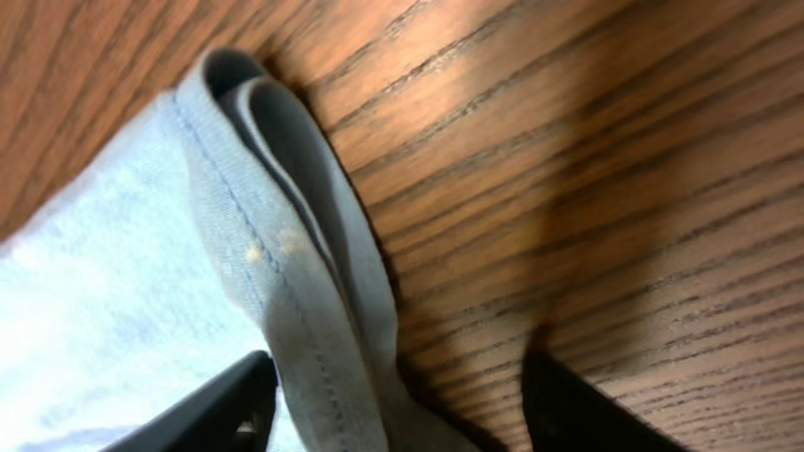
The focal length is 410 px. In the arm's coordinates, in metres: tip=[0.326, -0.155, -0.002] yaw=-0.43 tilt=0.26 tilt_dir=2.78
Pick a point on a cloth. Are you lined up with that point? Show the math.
Cloth: pixel (194, 261)
Where the gripper would land: (397, 373)
Gap right in the image ≈ -0.056 m
Gap up in the image ≈ 0.018 m
Image right, in the arm's axes = (cos(yaw), sin(yaw)) = (cos(-0.43), sin(-0.43)) = (0.909, -0.417)
Image up, in the arm's axes = (-sin(yaw), cos(yaw)) = (0.417, 0.909)
Move = gap right × image right + gap up × image up = -0.056 × (0.909, -0.417) + 0.018 × (0.417, 0.909) = (-0.043, 0.040) m
Goal = tip + move = (0.326, -0.155) + (-0.043, 0.040) = (0.283, -0.115) m
Distance to move = √((-0.043)² + 0.040²) = 0.059 m
Lined up (within 0.02 m)? 0.059 ≥ 0.02, so no
